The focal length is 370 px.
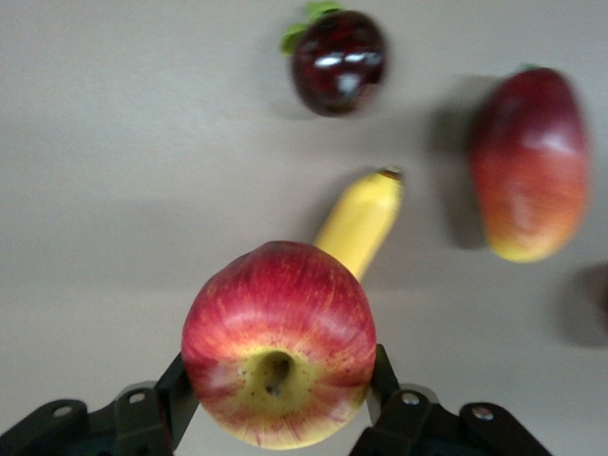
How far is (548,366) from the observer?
312 millimetres

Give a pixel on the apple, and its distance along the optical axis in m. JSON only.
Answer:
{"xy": [279, 355], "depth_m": 0.132}

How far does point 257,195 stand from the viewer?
0.278m

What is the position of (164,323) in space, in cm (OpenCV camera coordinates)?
(-12.1, 7.8, 31.2)

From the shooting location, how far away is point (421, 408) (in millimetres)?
107

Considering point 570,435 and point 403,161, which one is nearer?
point 403,161

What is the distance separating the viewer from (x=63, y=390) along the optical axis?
33.5 cm

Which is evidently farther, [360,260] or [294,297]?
[360,260]

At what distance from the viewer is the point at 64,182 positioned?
279 mm

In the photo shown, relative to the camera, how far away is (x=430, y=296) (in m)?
0.297

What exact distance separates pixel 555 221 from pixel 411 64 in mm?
137

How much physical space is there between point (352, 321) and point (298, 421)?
0.039 m

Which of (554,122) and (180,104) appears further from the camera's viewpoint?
(180,104)

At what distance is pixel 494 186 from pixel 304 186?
0.128m

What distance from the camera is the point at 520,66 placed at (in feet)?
0.806

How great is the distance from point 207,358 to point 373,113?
0.202 meters

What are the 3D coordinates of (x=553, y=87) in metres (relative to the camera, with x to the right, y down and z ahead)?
(0.140, -0.082, 0.207)

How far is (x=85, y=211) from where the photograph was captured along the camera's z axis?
0.935ft
